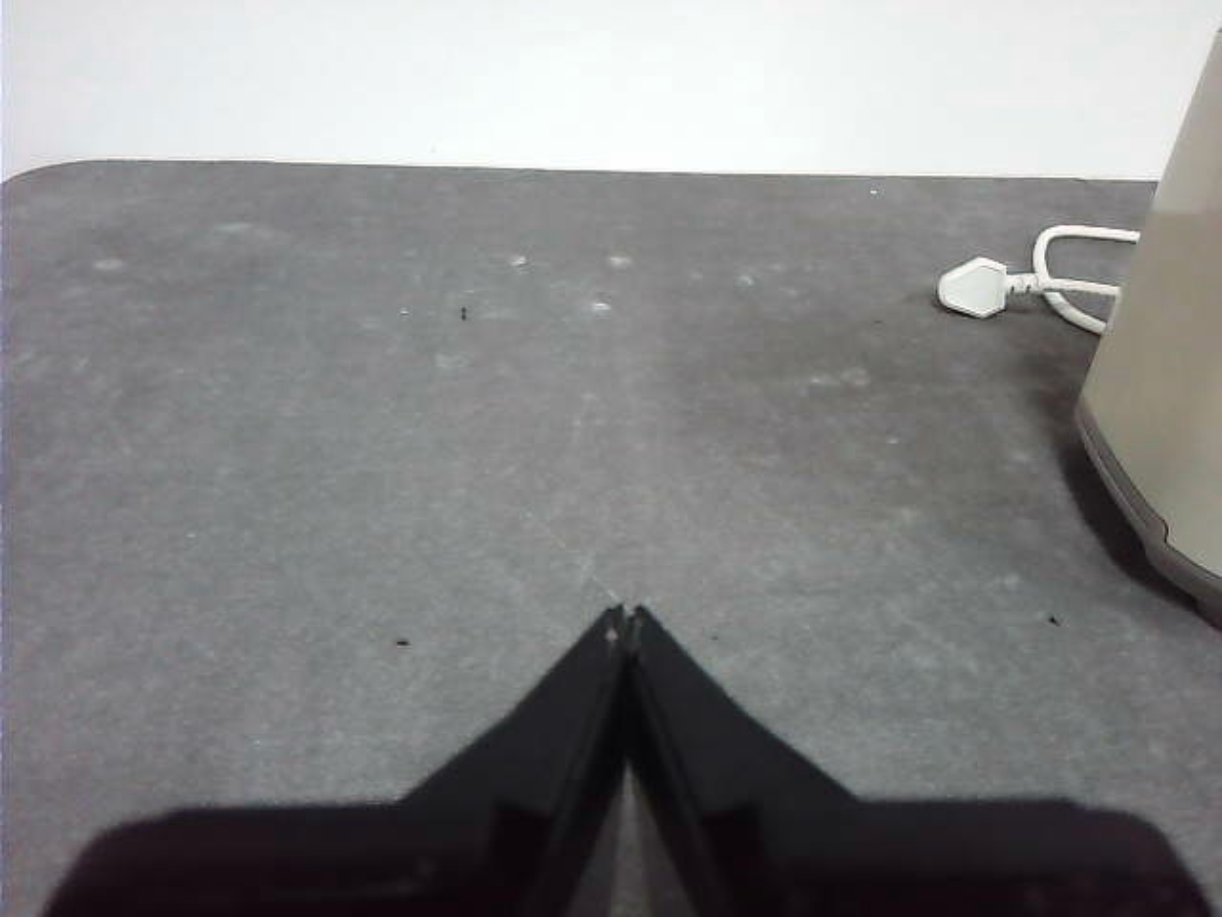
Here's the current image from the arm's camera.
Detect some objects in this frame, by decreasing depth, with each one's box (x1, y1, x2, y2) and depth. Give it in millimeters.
1. white power plug: [938, 225, 1140, 334]; 503 mm
2. beige plastic appliance: [1077, 36, 1222, 625]; 311 mm

